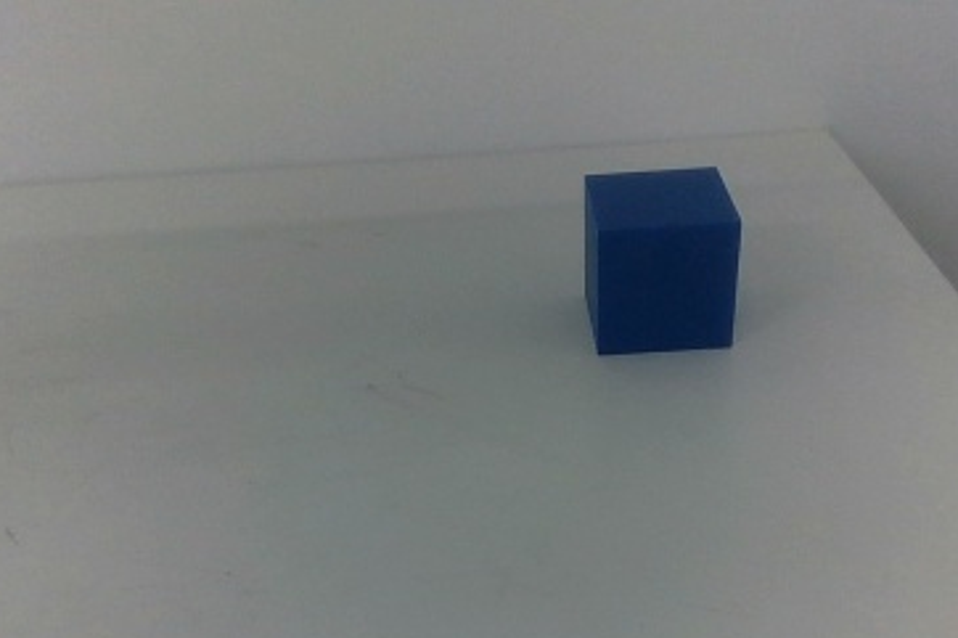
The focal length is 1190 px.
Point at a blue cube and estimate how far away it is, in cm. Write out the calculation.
Position in the image: (662, 223)
Endpoints: (662, 170), (662, 350)
Span in the image = 350 - 170 = 180 px
Actual span ≈ 7.0 cm
Depth = focal length * actual span / span in the image = 1190 * 7.0 / 180 = 46.3 cm
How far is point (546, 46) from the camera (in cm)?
59.8
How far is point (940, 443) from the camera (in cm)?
39.0
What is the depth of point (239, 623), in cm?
33.9
